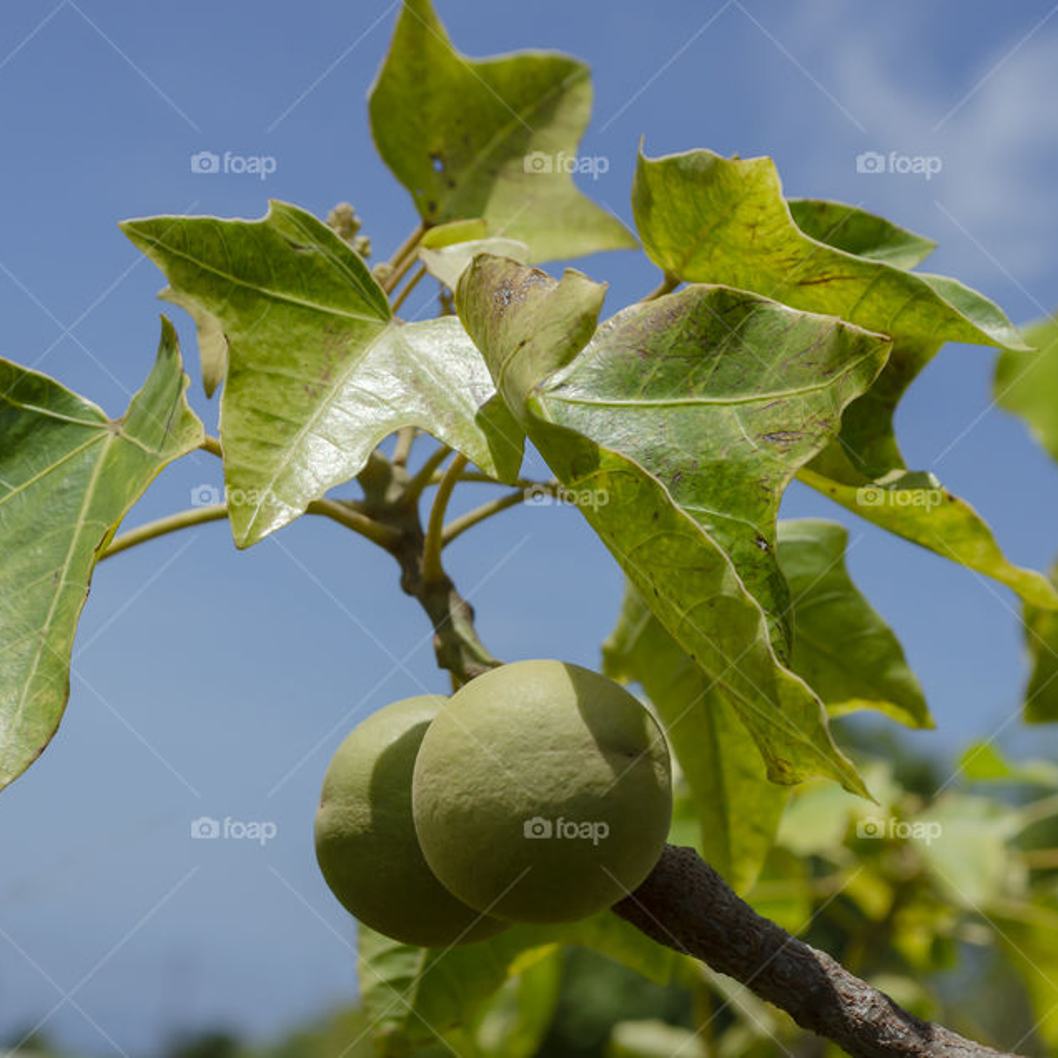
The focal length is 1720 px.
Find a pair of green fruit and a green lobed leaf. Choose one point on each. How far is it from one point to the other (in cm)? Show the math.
Pair of green fruit: at (496, 804), depth ≈ 31.1 cm
Green lobed leaf: at (642, 501), depth ≈ 29.4 cm
Difference in the image plane ≈ 6.0 cm
Depth difference = 31.1 − 29.4 = 1.7 cm
Total distance = √(difference in the image plane² + depth difference²) = √(6.0² + 1.7²) = 6.2 cm
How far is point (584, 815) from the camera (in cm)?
30.9
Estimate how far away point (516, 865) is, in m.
0.31
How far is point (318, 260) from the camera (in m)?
0.36
